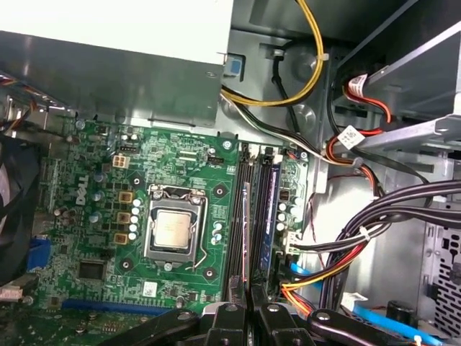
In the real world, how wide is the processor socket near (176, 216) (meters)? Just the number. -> 0.05
